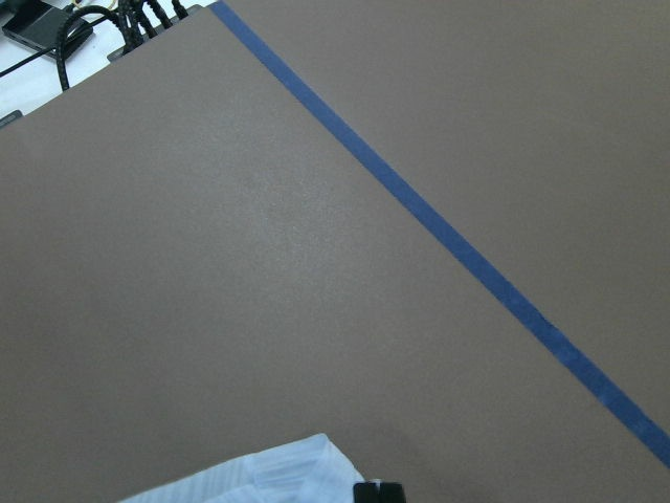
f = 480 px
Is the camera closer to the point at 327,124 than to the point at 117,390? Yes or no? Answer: No
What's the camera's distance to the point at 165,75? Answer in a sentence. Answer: The distance between the camera and the point at 165,75 comes out to 0.288 metres.
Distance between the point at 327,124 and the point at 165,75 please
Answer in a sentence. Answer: The distance of the point at 327,124 from the point at 165,75 is about 0.105 metres.
